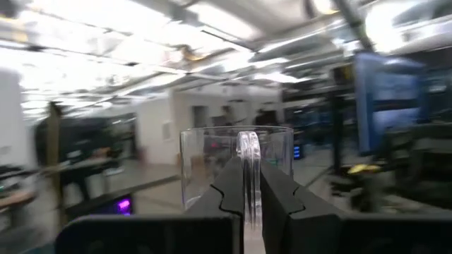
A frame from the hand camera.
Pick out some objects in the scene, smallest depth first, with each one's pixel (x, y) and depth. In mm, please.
1. blue monitor screen: [390, 92]; 1033 mm
2. desk: [27, 193]; 1956 mm
3. black computer with purple light: [121, 202]; 2278 mm
4. wooden post: [53, 121]; 2316 mm

